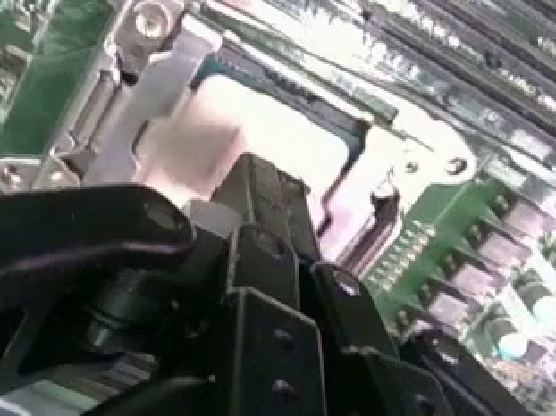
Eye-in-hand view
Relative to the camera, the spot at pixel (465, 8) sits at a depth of 6 in.
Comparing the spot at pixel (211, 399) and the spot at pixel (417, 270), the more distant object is the spot at pixel (417, 270).
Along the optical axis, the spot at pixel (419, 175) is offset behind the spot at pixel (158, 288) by 3 in.
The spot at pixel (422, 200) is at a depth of 7 in.
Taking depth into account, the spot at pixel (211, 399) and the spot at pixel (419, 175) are 4 in apart.
